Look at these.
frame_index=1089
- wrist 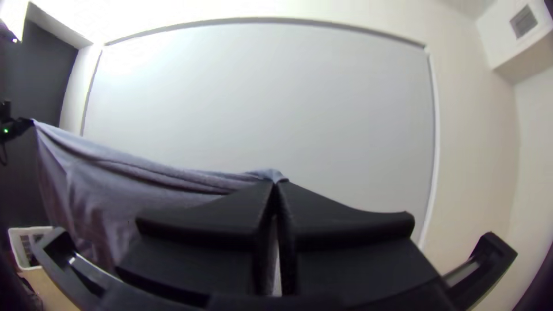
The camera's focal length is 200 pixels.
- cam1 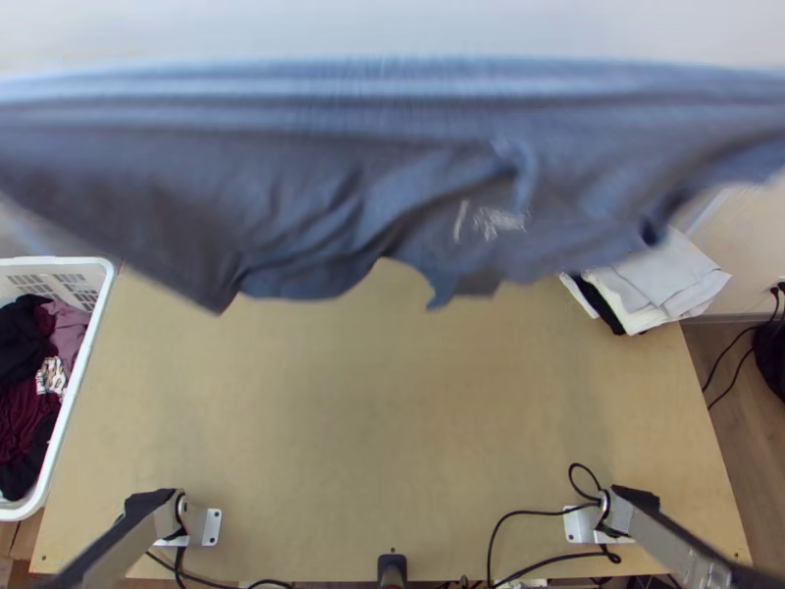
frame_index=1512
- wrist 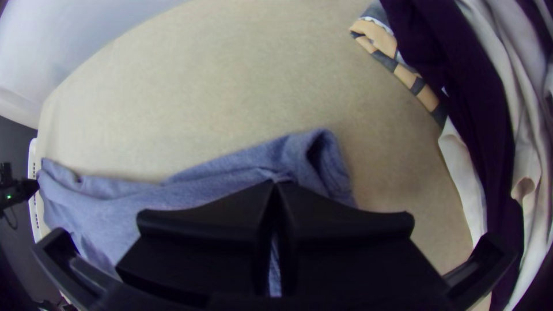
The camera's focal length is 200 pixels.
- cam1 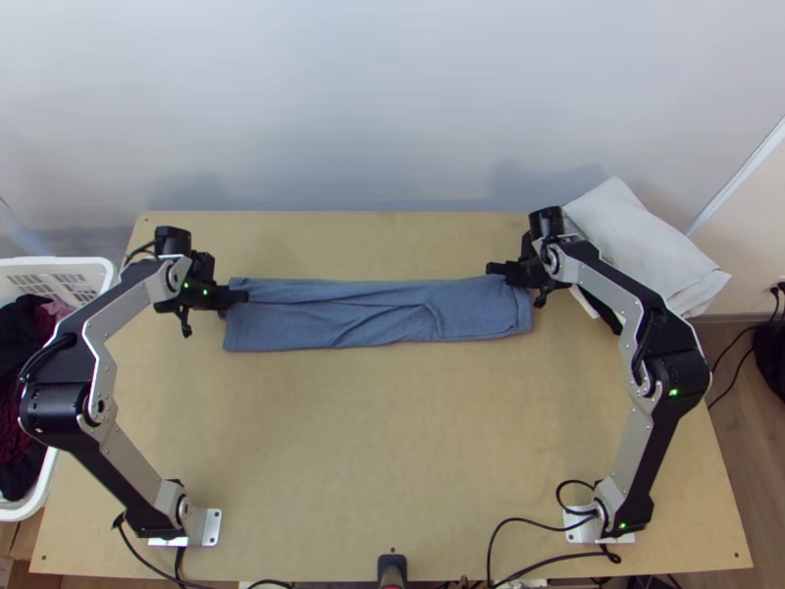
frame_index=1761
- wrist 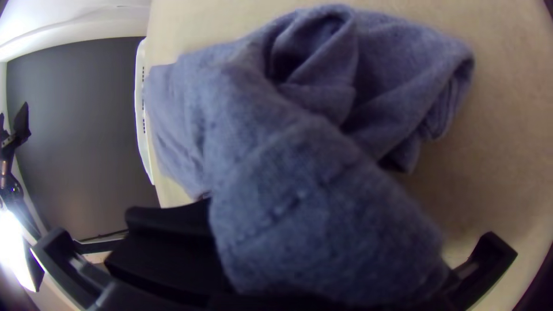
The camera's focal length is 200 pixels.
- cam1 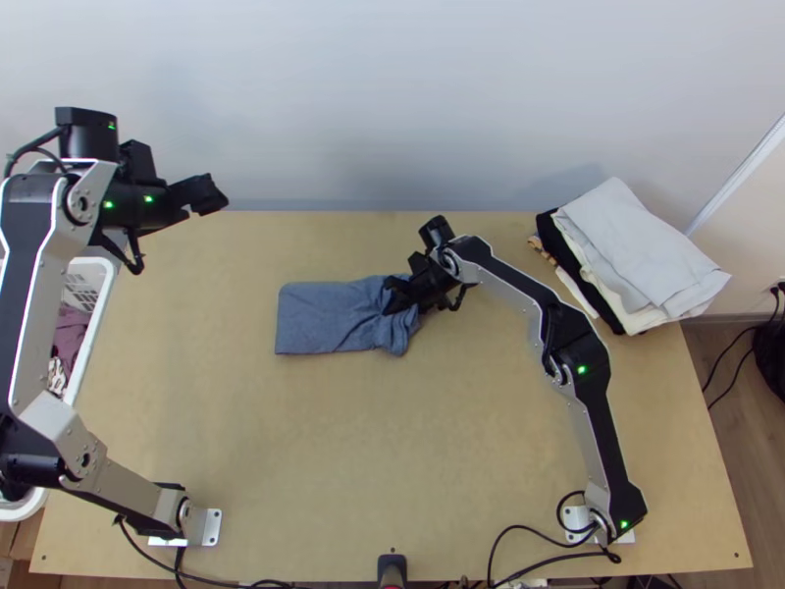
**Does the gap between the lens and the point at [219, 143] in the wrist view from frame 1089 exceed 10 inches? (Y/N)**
Y.

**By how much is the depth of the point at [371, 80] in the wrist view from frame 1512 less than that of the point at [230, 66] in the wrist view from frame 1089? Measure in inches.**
23.3 inches.

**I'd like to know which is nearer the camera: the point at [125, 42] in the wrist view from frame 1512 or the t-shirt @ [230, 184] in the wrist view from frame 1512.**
The t-shirt @ [230, 184] in the wrist view from frame 1512.

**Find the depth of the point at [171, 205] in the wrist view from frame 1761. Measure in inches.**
17.4 inches.

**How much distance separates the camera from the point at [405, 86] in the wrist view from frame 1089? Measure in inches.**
25.6 inches.

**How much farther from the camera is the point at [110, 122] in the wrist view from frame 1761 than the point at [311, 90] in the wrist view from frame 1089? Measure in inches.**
16.3 inches.

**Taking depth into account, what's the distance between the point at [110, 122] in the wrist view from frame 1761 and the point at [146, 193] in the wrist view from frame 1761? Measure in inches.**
27.7 inches.

